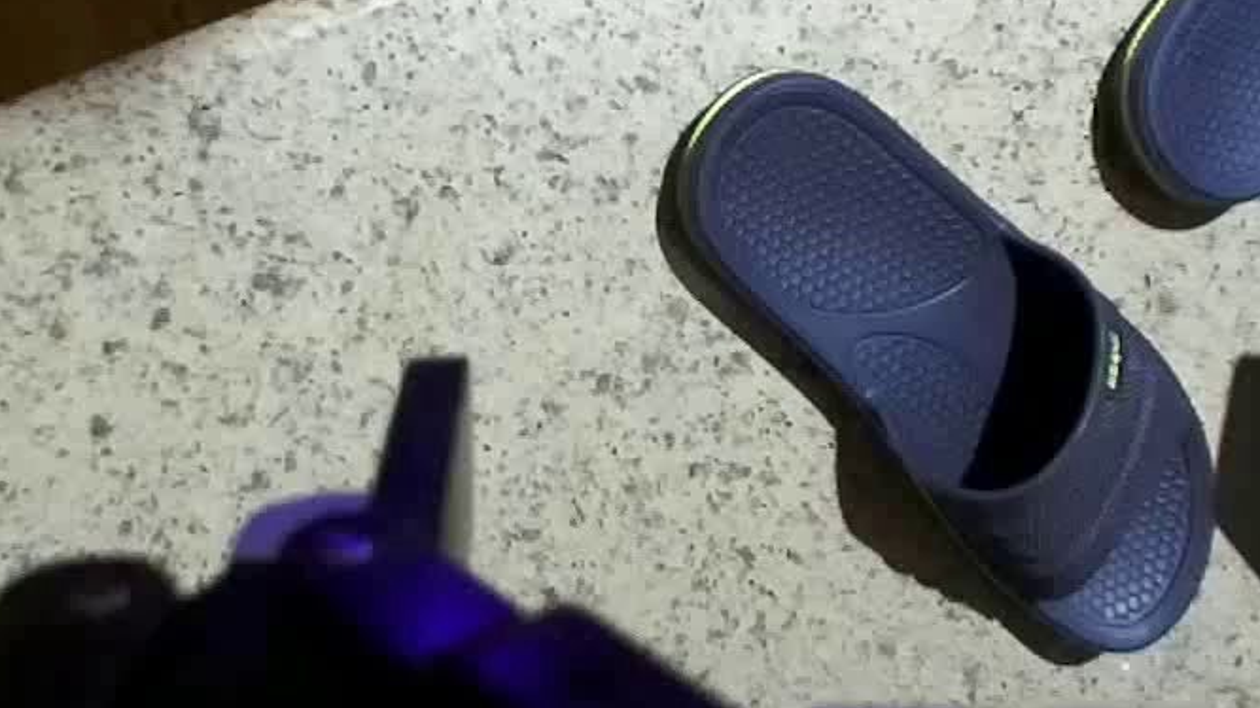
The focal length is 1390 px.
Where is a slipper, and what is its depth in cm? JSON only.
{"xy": [1011, 385], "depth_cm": 51.8}
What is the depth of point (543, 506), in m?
0.516
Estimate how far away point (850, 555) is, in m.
0.549
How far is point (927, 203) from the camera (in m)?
0.514
